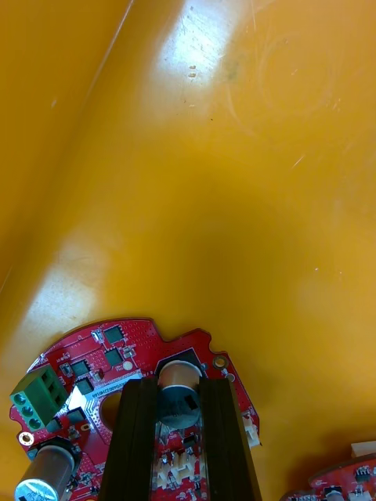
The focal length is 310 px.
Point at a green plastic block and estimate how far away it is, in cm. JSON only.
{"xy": [37, 396], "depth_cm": 10.5}
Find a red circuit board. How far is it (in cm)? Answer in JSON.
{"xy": [141, 344], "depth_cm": 11.2}
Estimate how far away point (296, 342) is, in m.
0.115
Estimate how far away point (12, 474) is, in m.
0.136
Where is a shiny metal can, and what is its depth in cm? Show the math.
Pixel: (39, 474)
Edges: (28, 469), (67, 484)
Apparent span = √((67 − 28)² + (484 − 469)²) = 42 px
Physical span ≈ 1.5 cm
Distance = focal length × physical span / apparent span = 310 × 1.5 / 42 = 11.1 cm
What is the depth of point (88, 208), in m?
0.099
